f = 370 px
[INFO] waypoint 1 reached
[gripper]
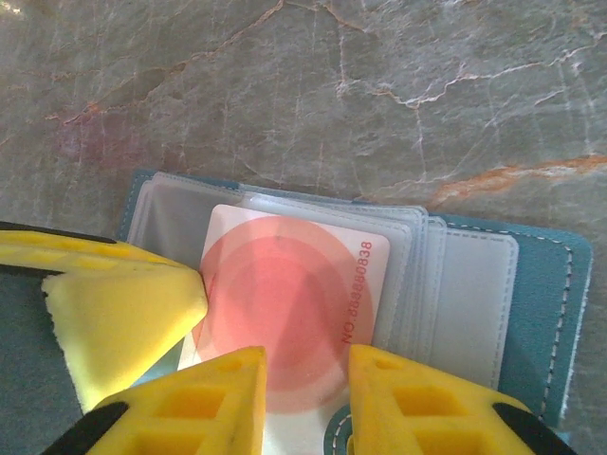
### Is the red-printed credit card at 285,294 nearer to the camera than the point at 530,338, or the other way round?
The point at 530,338.

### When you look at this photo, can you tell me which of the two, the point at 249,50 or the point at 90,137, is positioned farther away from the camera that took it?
The point at 90,137.

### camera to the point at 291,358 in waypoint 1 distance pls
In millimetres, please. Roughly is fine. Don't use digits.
One hundred four millimetres.

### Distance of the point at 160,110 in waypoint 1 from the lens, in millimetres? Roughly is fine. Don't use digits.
One hundred sixty-nine millimetres.

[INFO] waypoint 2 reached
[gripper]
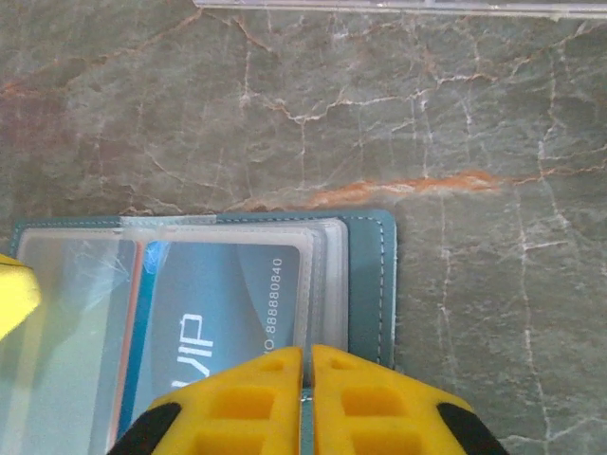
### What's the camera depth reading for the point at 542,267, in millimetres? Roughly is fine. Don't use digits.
Ninety-one millimetres.

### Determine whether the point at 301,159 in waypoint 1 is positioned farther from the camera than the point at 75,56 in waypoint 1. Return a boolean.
False

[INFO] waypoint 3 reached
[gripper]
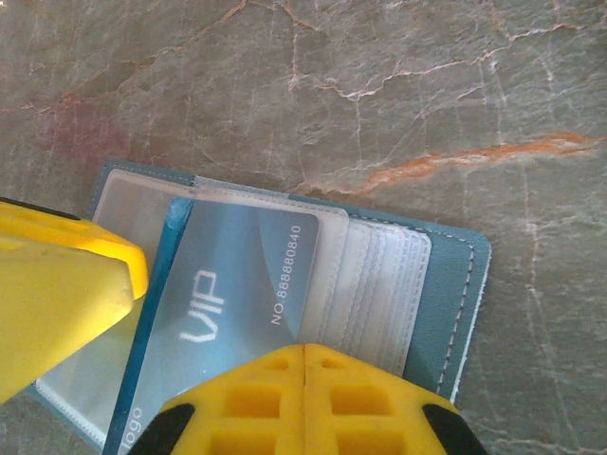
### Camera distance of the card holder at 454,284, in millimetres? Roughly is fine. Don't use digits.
Eighty-nine millimetres.

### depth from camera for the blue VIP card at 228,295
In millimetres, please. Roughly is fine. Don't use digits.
One hundred six millimetres.

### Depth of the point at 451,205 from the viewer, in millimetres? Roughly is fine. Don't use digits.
Ninety-six millimetres.

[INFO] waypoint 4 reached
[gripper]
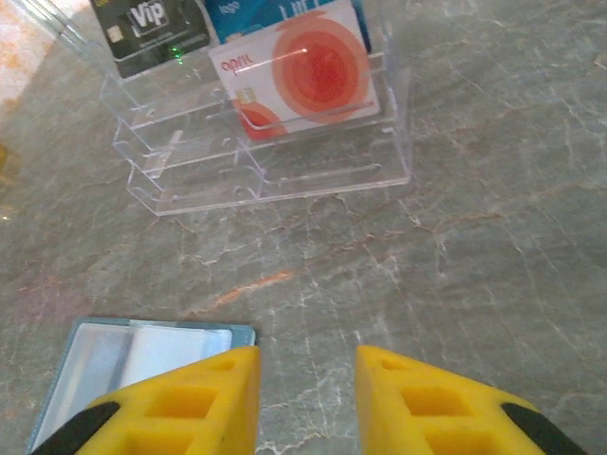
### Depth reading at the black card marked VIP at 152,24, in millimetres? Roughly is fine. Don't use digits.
Two hundred thirty-eight millimetres.

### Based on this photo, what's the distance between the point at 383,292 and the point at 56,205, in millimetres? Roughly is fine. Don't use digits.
Three hundred fifty-seven millimetres.

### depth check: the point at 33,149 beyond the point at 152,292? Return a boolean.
True

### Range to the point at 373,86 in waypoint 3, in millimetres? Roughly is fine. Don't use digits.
One hundred fifteen millimetres.

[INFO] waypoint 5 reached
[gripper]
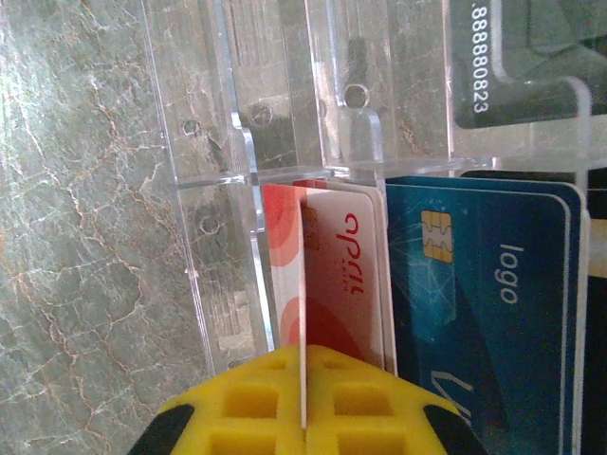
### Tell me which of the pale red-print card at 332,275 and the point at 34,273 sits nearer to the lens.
The pale red-print card at 332,275.

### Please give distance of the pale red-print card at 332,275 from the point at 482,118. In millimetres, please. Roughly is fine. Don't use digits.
Forty-eight millimetres.

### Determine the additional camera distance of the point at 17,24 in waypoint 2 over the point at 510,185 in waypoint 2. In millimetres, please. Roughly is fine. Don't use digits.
One hundred eight millimetres.

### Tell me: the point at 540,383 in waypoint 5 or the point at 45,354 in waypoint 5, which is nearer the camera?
The point at 540,383 in waypoint 5.

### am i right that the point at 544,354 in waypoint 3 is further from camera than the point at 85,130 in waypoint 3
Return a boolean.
False

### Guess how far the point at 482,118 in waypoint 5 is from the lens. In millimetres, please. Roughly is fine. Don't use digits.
Seventy-five millimetres.

